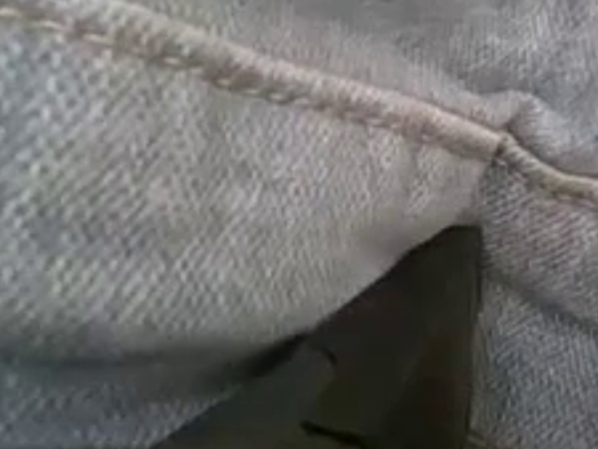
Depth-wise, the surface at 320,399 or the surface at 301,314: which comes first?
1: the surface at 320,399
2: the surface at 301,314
1
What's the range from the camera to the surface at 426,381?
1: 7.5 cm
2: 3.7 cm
1
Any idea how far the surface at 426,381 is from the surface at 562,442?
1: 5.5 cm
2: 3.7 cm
2
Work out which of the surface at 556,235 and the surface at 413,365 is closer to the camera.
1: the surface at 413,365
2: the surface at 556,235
1
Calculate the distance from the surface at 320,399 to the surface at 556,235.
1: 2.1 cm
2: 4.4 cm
2
